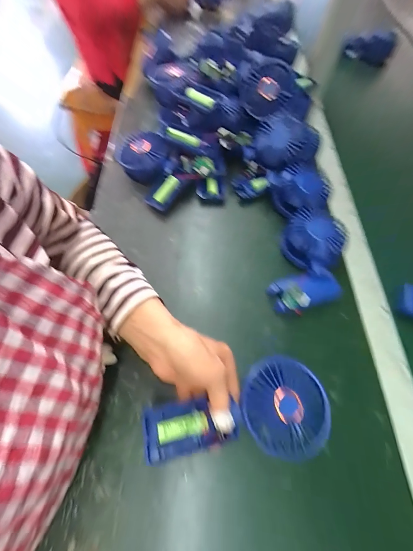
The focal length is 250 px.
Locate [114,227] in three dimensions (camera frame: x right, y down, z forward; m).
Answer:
(-0.143, -0.075, 0.383)

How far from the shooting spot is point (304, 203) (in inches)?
14.59

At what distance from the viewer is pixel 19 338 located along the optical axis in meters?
0.164

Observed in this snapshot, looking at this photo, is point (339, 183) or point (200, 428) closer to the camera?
point (200, 428)

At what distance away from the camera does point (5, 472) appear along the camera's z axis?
0.463 feet

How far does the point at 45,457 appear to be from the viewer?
165 mm

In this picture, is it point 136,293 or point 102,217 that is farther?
point 102,217

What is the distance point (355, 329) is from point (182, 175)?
0.338 m

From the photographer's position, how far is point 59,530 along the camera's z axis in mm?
232

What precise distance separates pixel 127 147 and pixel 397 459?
0.551 m

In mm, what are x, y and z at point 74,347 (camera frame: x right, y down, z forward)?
(-108, 59, 200)

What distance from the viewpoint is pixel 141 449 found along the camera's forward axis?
0.265 meters

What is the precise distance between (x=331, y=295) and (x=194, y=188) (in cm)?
26.6

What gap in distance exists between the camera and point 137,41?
62.0 centimetres

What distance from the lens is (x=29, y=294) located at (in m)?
0.171

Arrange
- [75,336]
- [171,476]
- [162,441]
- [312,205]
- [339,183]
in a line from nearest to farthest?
[75,336]
[162,441]
[171,476]
[312,205]
[339,183]

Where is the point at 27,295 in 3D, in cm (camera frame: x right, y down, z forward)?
(-12.4, 1.4, 17.0)

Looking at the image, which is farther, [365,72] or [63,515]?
[365,72]

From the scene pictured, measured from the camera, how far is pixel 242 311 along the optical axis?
1.152ft

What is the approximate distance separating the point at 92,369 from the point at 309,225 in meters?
0.313

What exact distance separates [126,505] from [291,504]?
167mm

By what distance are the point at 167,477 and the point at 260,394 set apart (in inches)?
5.17

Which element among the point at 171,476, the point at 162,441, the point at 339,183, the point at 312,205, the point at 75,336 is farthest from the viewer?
the point at 339,183
